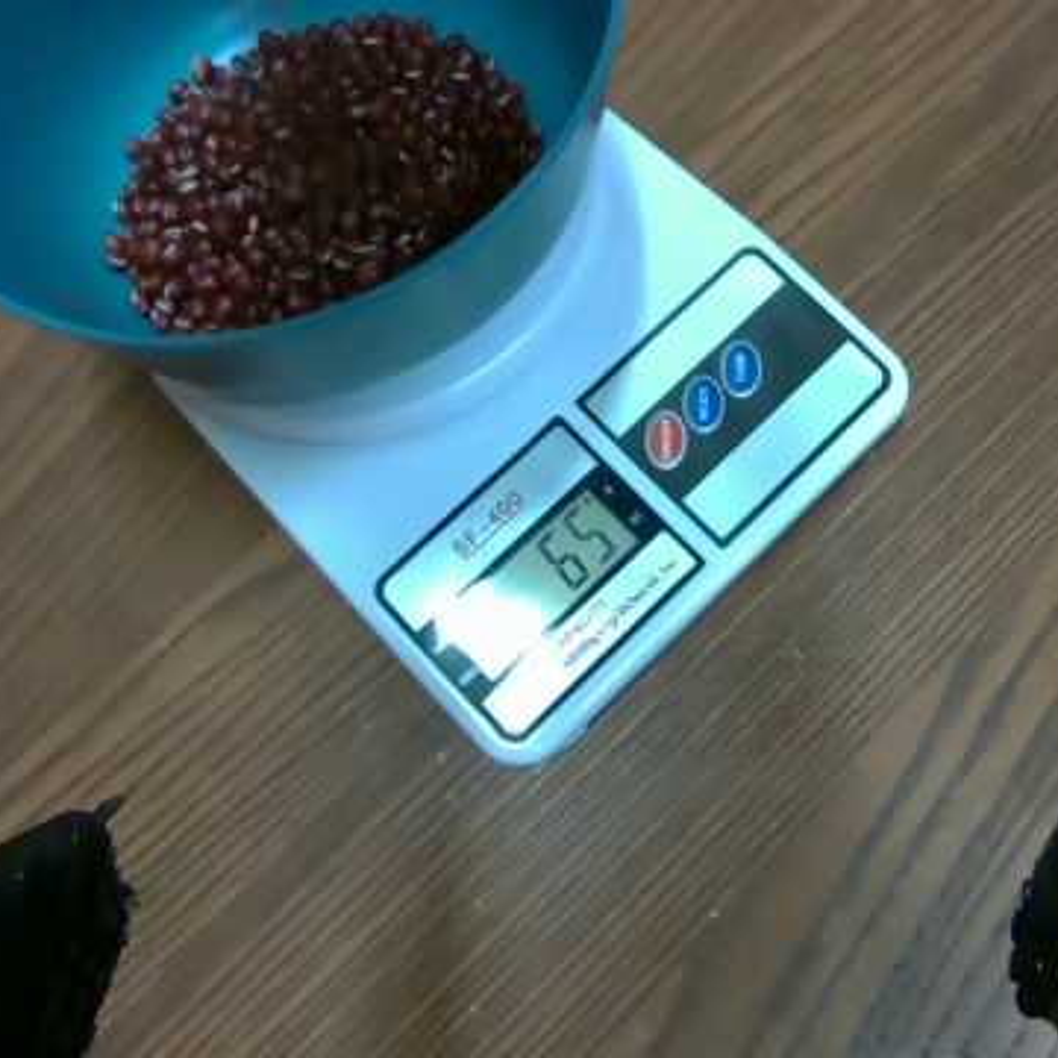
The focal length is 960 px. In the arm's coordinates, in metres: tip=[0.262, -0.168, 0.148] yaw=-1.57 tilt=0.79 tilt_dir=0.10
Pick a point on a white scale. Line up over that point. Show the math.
White scale: at (533, 524)
Spot straight below the gripper: (648, 859)
Offset right in the image ≈ -0.028 m
Offset up in the image ≈ 0.084 m
Image right, in the arm's axes = (cos(yaw), sin(yaw)) = (cos(-1.57), sin(-1.57)) = (0.001, -1.000)
Image up, in the arm's axes = (-sin(yaw), cos(yaw)) = (1.000, 0.001)
Move = offset right × image right + offset up × image up = -0.028 × (0.001, -1.000) + 0.084 × (1.000, 0.001) = (0.084, 0.028) m
Target = tip + move = (0.262, -0.168) + (0.084, 0.028) = (0.346, -0.140) m
Length of the move = √(0.084² + 0.028²) = 0.089 m
Already lined up (within 0.02 m)? 0.089 ≥ 0.02, so no
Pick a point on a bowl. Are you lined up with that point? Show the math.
Bowl: at (16, 89)
Spot straight below the gripper: (648, 859)
Offset right in the image ≈ -0.153 m
Offset up in the image ≈ 0.183 m
Image right, in the arm's axes = (cos(yaw), sin(yaw)) = (cos(-1.57), sin(-1.57)) = (0.001, -1.000)
Image up, in the arm's axes = (-sin(yaw), cos(yaw)) = (1.000, 0.001)
Move = offset right × image right + offset up × image up = -0.153 × (0.001, -1.000) + 0.183 × (1.000, 0.001) = (0.183, 0.153) m
Target = tip + move = (0.262, -0.168) + (0.183, 0.153) = (0.445, -0.015) m
Length of the move = √(0.183² + 0.153²) = 0.239 m
Lined up (within 0.02 m)? 0.239 ≥ 0.02, so no
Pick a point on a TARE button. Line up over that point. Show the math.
TARE button: at (700, 392)
Spot straight below the gripper: (648, 859)
Offset right in the image ≈ 0.017 m
Offset up in the image ≈ 0.120 m
Image right, in the arm's axes = (cos(yaw), sin(yaw)) = (cos(-1.57), sin(-1.57)) = (0.001, -1.000)
Image up, in the arm's axes = (-sin(yaw), cos(yaw)) = (1.000, 0.001)
Move = offset right × image right + offset up × image up = 0.017 × (0.001, -1.000) + 0.120 × (1.000, 0.001) = (0.120, -0.017) m
Target = tip + move = (0.262, -0.168) + (0.120, -0.017) = (0.382, -0.185) m
Length of the move = √(0.120² + (-0.017)²) = 0.121 m
Already lined up (within 0.02 m)? 0.121 ≥ 0.02, so no
